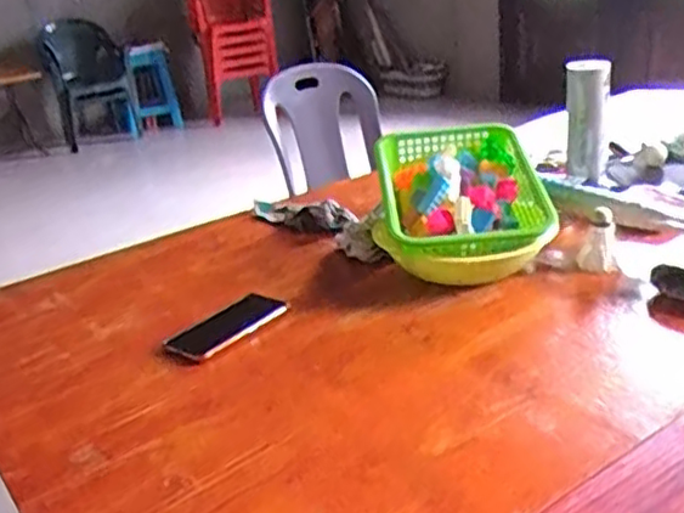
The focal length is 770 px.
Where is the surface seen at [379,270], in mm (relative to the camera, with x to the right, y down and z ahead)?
(57, 21, 1167)

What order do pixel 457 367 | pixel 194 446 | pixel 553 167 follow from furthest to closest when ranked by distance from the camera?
pixel 553 167 > pixel 457 367 > pixel 194 446

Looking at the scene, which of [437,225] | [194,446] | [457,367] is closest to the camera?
[194,446]

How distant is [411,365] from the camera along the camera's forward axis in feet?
2.859

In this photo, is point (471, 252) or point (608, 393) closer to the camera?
point (608, 393)

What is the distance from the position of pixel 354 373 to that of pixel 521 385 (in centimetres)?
18.2

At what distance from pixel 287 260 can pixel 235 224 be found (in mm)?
235

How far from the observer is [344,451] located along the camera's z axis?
74.0 cm

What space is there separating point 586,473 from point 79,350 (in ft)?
2.167

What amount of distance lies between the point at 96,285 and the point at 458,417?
2.194 ft

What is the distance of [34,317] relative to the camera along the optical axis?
1110 mm

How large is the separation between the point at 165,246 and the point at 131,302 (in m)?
0.218

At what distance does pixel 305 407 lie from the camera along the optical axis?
31.92 inches

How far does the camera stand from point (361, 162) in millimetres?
2440

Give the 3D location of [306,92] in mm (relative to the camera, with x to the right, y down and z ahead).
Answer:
(-103, -477, 2229)

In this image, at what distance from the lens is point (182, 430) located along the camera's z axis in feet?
2.636

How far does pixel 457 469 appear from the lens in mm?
703

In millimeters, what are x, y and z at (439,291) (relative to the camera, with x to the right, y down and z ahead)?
(137, 49, 1084)

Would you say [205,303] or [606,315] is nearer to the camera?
[606,315]

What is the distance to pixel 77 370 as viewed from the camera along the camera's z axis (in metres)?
0.977

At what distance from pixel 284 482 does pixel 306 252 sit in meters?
0.587

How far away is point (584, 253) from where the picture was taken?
108.1cm

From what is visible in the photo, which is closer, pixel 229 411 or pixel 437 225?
pixel 229 411
